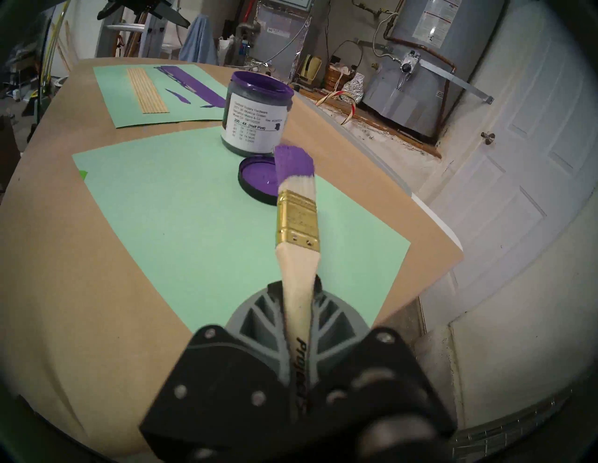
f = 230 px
- Give me the range from the camera to the brush @ <297, 223>.
- 136mm
- Not the pixel distance, the real one: how far is the dark lid @ <258, 176> from the brush @ <297, 223>?
- 114mm
- What's the distance from my viewpoint to the dark lid @ <258, 176>?
- 231mm
- What's the distance between the surface at <452, 103> and the surface at <154, 41>?
- 1893mm
- What's farther from the viewpoint: the surface at <246, 113> or the surface at <434, 19>?
- The surface at <434, 19>
- Given the surface at <452, 103> and the surface at <444, 315>, return the one closer to the camera.
- The surface at <444, 315>
- Please verify whether the lens is less than 460mm from the surface at <154, 41>. True or false?
- False
- For the surface at <154, 215> and the surface at <284, 243>, whose distance to the camera is larger?
- The surface at <154, 215>
